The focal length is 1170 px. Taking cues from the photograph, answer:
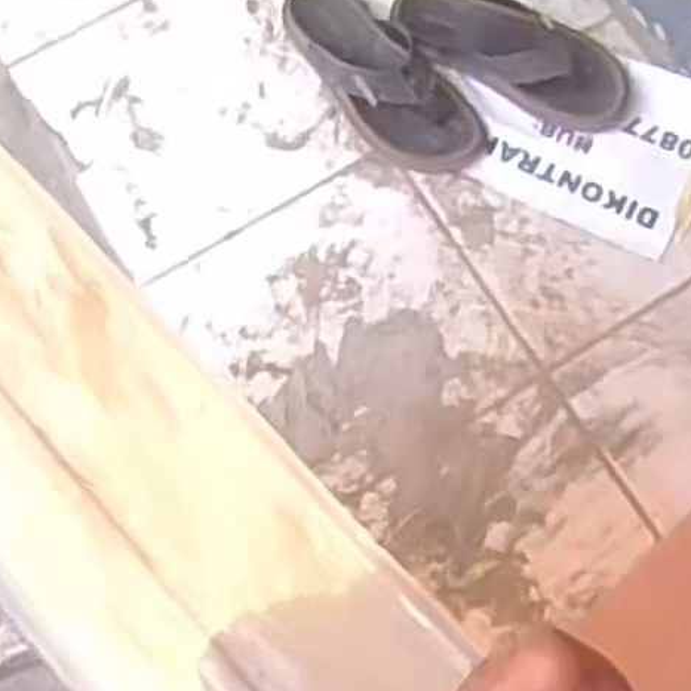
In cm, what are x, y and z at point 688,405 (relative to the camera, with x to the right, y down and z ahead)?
(34.2, 6.0, 114.8)

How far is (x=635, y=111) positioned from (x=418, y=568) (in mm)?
535

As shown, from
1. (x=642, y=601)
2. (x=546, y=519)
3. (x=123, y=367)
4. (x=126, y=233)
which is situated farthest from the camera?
(x=126, y=233)

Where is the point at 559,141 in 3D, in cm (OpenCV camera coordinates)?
(23.0, -21.9, 124.1)

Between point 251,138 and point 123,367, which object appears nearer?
point 123,367

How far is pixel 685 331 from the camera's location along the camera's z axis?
1177mm

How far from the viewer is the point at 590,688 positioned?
0.819ft

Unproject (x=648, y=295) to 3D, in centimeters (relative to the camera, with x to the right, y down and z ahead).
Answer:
(31.3, -5.1, 119.0)

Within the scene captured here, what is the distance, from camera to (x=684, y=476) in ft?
3.70

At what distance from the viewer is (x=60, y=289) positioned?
361 millimetres

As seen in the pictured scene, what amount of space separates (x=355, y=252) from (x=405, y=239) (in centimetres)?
5.5

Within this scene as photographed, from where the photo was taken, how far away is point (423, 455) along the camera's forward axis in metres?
1.15

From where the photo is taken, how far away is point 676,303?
1.19 metres

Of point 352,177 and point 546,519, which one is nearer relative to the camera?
point 546,519

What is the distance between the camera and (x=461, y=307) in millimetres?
1201

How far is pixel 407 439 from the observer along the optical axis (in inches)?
45.56

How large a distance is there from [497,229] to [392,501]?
308mm

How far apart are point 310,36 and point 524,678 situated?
1.12 m

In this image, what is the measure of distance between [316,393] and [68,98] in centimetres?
43.9

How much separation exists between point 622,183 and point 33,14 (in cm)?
67.2

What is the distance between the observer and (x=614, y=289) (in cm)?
119.3

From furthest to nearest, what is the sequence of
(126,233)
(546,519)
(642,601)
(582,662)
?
(126,233) → (546,519) → (642,601) → (582,662)

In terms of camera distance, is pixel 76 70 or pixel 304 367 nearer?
pixel 304 367
